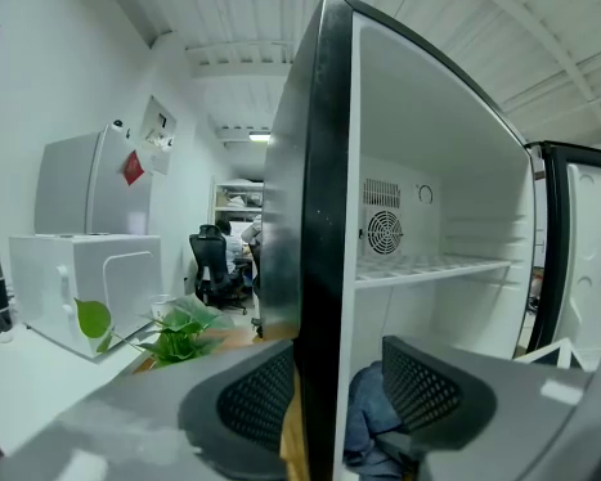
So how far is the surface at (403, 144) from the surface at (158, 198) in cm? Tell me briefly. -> Somewhere around 226.2 cm.
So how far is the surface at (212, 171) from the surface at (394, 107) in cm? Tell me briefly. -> Somewhere around 358.9 cm.
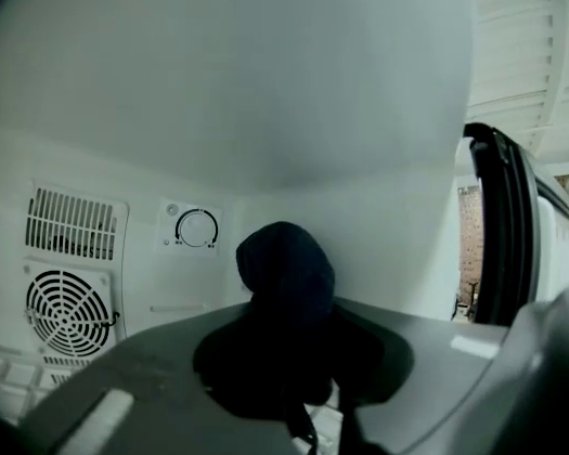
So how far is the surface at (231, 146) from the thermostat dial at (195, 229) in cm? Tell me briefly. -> Somewhere around 10.6 cm.
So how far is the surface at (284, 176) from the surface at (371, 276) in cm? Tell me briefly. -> Somewhere around 9.3 cm.
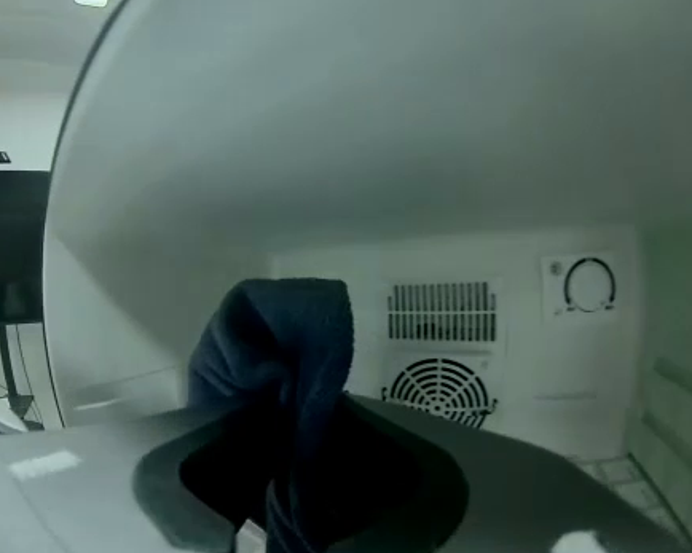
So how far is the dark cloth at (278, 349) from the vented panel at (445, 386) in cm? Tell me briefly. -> Somewhere around 15.4 cm.
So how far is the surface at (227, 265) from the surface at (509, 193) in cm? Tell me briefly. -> Somewhere around 22.9 cm.
